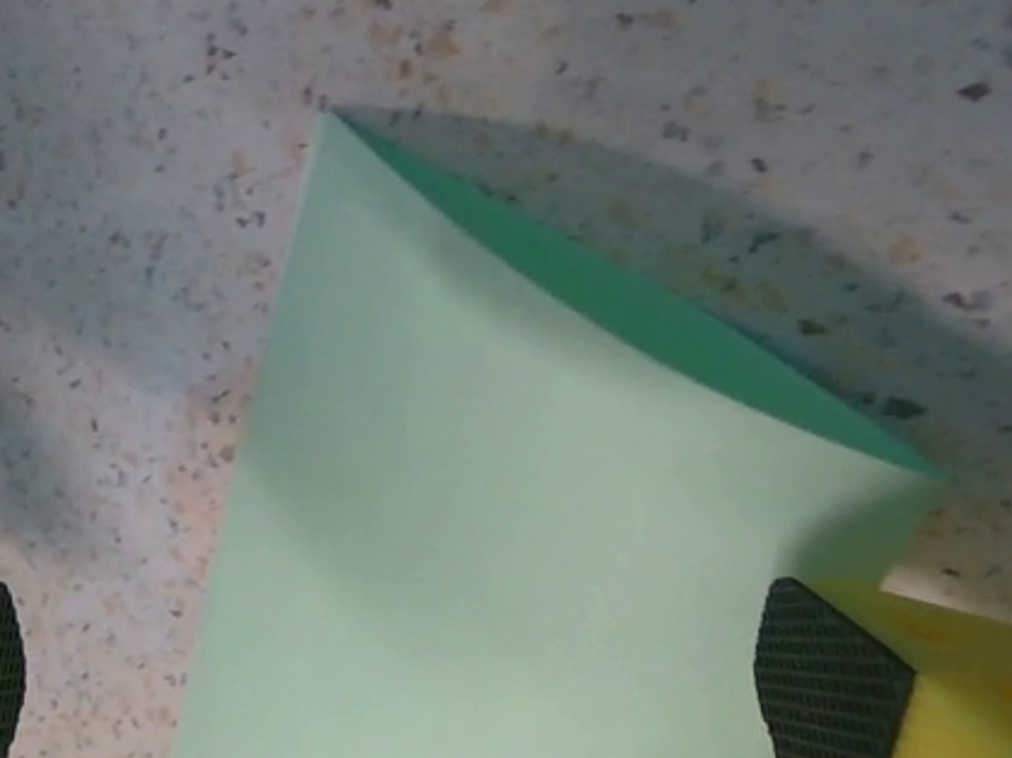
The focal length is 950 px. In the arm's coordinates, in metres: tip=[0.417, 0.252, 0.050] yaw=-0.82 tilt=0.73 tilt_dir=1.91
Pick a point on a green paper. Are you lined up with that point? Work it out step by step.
Green paper: pixel (525, 496)
Spot straight below the gripper: (552, 517)
Gap right in the picture: about -0.004 m
Gap up in the picture: about 0.001 m
Picture right, in the arm's axes = (cos(yaw), sin(yaw)) = (cos(-0.82), sin(-0.82)) = (0.682, -0.731)
Picture up, in the arm's axes = (-sin(yaw), cos(yaw)) = (0.731, 0.682)
Move = gap right * picture right + gap up * picture up = -0.004 * (0.682, -0.731) + 0.001 * (0.731, 0.682) = (-0.002, 0.004) m
Target = tip + move = (0.417, 0.252) + (-0.002, 0.004) = (0.415, 0.256) m
Distance to move = sqrt((-0.002)^2 + 0.004^2) = 0.004 m
Lined up (within 0.02 m)? 0.004 < 0.02, so yes
